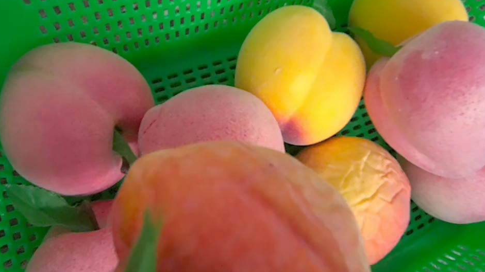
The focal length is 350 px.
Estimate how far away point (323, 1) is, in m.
0.227
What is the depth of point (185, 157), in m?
0.078
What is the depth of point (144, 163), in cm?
7.9
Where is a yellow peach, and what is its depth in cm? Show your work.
Location: (299, 64)
Opposite edges: (258, 22), (347, 122)
Apparent size = √((347 - 258)² + (122 - 22)²) = 134 px
Actual size ≈ 7.7 cm
Depth = focal length × actual size / apparent size = 350 × 7.7 / 134 = 20.1 cm
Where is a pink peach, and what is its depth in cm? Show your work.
Location: (214, 111)
Opposite edges: (143, 120), (274, 117)
Apparent size = √((274 - 143)² + (120 - 117)²) = 131 px
Actual size ≈ 6.7 cm
Depth = focal length × actual size / apparent size = 350 × 6.7 / 131 = 17.9 cm
